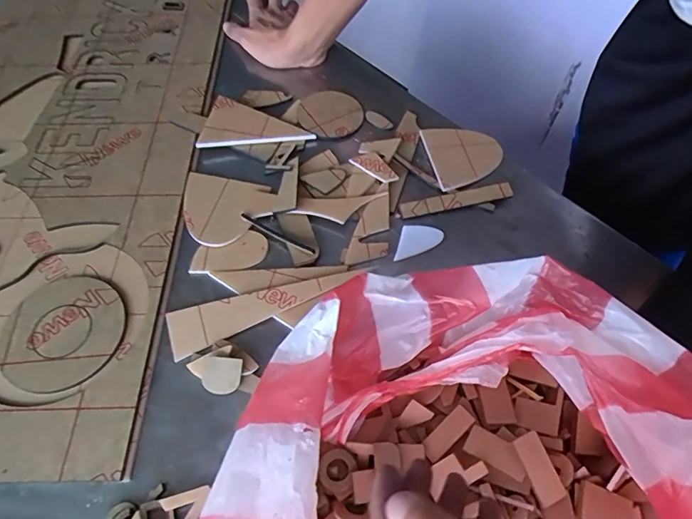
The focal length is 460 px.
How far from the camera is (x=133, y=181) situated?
17.39 inches

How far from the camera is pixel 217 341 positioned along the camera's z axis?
363 mm

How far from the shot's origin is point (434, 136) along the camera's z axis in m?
0.479

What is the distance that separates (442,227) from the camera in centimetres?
42.1

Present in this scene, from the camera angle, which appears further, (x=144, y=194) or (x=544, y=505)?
(x=144, y=194)

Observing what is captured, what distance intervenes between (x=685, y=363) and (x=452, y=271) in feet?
0.459

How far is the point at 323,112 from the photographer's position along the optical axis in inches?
19.60

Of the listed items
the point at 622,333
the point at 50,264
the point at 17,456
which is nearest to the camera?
the point at 622,333

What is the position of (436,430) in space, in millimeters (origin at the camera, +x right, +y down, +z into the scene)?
(61, 115, 305)

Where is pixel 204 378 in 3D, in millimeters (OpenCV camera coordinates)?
(-106, 89, 341)

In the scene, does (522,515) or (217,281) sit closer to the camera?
(522,515)

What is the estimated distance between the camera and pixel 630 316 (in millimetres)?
268

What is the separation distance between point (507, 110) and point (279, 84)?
93.6 centimetres

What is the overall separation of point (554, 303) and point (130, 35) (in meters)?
0.568

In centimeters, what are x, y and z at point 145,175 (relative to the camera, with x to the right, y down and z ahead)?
(-19.8, -8.3, 45.0)

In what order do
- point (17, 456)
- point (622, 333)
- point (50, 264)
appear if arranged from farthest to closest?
point (50, 264) > point (17, 456) > point (622, 333)

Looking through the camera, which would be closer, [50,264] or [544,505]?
[544,505]

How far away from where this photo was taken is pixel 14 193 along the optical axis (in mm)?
437

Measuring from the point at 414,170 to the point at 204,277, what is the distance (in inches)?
8.86

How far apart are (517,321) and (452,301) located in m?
0.042

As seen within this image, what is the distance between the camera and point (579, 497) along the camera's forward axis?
0.279 meters

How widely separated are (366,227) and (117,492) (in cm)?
27.9

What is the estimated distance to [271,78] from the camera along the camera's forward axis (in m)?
0.537
